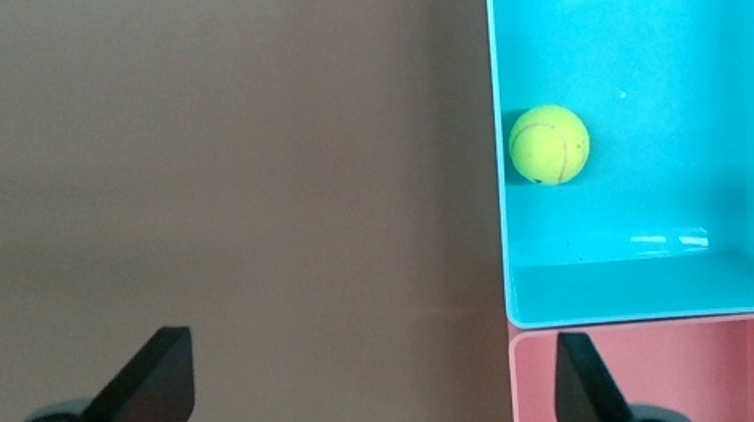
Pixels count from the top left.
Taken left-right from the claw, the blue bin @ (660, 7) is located 217 mm to the right.
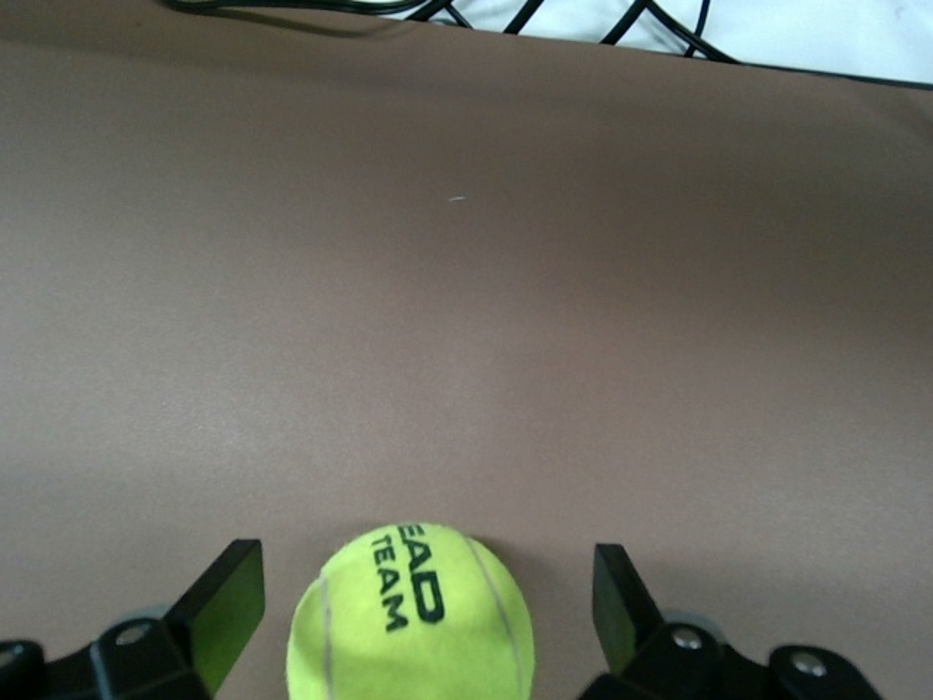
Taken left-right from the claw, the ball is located 3 mm to the left.
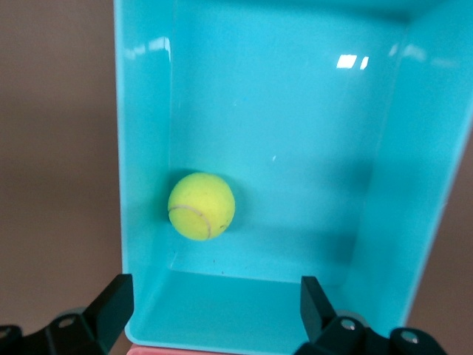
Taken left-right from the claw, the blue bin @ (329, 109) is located 94 mm to the right.
